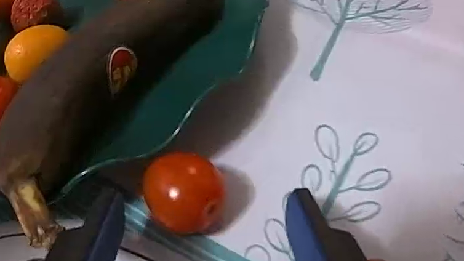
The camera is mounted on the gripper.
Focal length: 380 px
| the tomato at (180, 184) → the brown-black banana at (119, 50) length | 2.7 inches |
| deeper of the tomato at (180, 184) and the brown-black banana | The brown-black banana |
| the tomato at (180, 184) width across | 1.1 inches |
